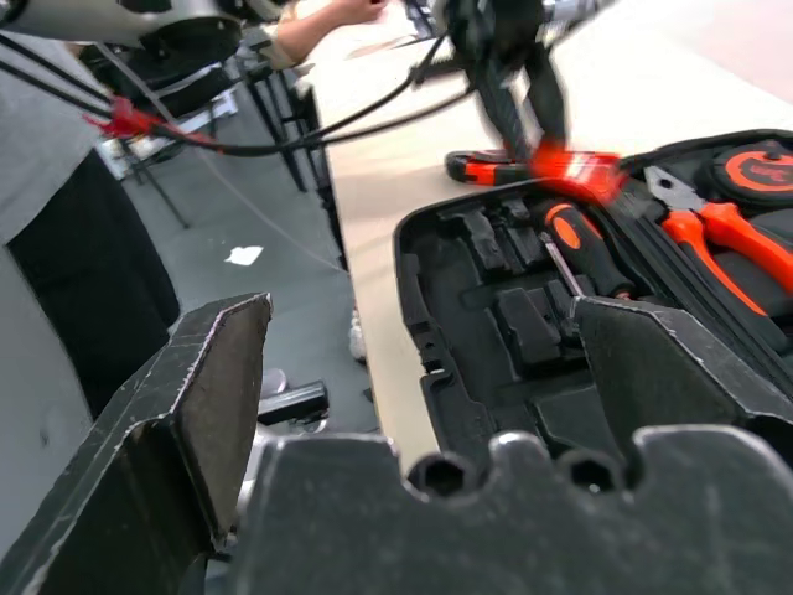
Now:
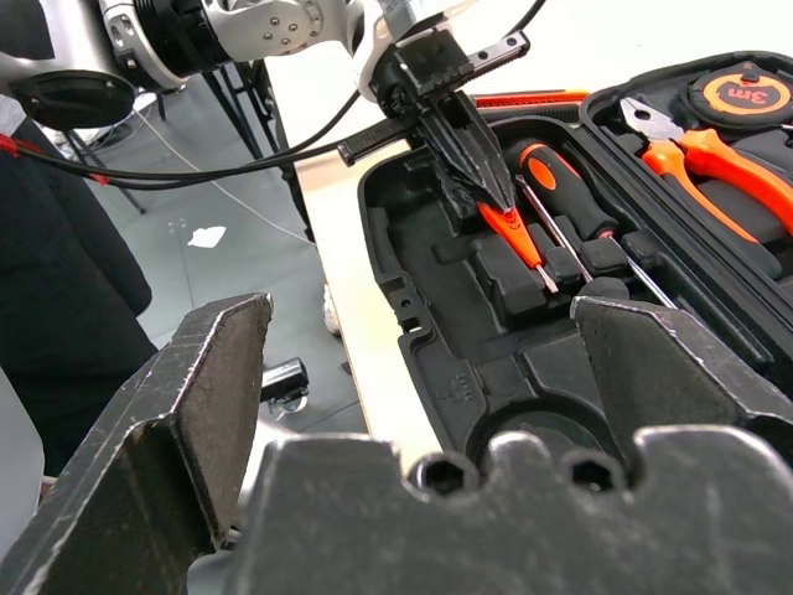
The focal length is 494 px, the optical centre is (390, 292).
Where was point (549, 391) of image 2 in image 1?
[557, 440]
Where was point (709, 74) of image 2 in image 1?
[732, 150]
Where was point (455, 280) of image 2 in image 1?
[477, 327]
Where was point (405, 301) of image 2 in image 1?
[430, 344]
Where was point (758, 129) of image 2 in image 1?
[777, 206]
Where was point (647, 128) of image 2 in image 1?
[669, 197]
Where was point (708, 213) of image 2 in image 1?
[720, 284]
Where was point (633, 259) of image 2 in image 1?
hidden
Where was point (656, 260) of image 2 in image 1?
hidden
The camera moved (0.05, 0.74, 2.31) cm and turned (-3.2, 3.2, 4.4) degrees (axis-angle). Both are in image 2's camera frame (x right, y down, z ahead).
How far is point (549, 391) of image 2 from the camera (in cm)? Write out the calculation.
In image 1: (557, 440)
Lens distortion: small
Corrected for the turn = (557, 440) rotated by (3.2, -3.2, -4.4) degrees = (534, 396)
Shift in x = 534 − 549 = -15 px
Pixels from centre = 534 − 390 = 144 px
Depth = (focal length × move right − pixels from centre × move ahead) / shift = (494 × 0.05 − 144 × 2.31) / (-15) = (24.7 − 332.64) / (-15) = -307.94 / (-15) = 20.5 cm
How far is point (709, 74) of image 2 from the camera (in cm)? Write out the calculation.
In image 1: (732, 150)
Lens distortion: small
Corrected for the turn = (732, 150) rotated by (3.2, -3.2, -4.4) degrees = (686, 101)
Shift in y = 101 − 74 = 27 px
Pixels from centre = 101 − 292 = -191 px
Depth = (focal length × move down − pixels from centre × move ahead) / shift = (494 × 0.74 − (-191) × 2.31) / 27 = (365.56 − (-441.21)) / 27 = 806.77 / 27 = 29.9 cm
